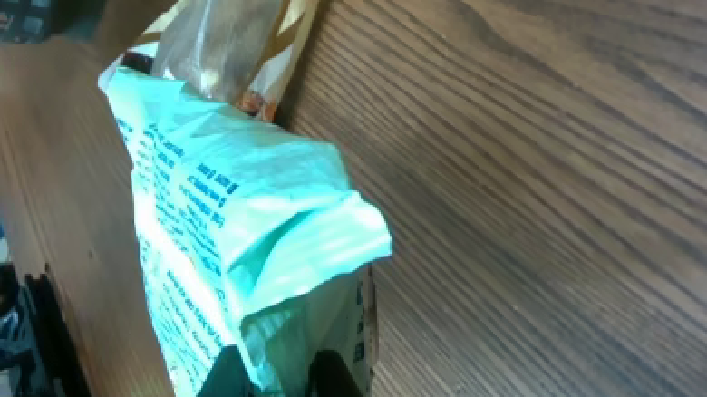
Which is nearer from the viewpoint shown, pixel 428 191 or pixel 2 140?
pixel 428 191

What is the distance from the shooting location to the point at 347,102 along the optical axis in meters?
0.264

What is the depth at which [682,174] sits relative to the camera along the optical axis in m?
0.172

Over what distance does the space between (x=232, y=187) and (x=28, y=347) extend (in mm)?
443

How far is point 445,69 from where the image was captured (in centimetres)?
22.9

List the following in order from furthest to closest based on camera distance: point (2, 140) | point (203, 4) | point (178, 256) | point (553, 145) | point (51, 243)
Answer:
point (2, 140) → point (51, 243) → point (203, 4) → point (553, 145) → point (178, 256)

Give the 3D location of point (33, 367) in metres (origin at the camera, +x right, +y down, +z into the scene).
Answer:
(-0.247, 0.130, 0.438)

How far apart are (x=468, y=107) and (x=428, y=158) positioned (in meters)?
0.025

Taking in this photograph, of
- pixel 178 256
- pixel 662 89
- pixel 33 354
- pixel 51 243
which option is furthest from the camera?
pixel 51 243

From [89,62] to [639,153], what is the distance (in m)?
0.440

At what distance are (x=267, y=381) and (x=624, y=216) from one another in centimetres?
13.6

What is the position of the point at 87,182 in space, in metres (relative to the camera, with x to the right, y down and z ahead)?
(-0.217, -0.013, 0.460)

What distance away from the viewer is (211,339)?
0.106 metres

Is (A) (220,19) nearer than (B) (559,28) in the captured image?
No

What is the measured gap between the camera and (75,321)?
456 mm

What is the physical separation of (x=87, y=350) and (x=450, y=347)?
32.6 centimetres

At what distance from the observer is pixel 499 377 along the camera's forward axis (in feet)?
0.676

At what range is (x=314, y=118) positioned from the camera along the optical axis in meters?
0.278

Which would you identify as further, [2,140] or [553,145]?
[2,140]

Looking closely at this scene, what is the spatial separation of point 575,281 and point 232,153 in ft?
0.424

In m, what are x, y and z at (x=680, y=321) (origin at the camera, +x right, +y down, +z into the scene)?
(0.089, 0.033, 0.170)

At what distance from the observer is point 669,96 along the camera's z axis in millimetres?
175

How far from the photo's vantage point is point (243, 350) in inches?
3.28
